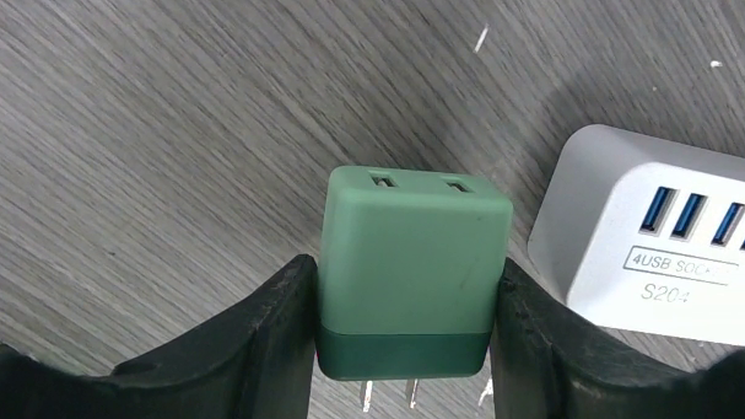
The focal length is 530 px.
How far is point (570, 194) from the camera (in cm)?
14.7
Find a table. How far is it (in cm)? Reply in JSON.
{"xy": [133, 93], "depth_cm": 13.7}
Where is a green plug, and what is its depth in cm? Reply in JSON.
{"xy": [413, 242], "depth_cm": 11.3}
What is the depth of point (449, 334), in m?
0.12
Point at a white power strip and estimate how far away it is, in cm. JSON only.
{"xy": [735, 279], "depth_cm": 14.4}
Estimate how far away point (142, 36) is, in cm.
13.1
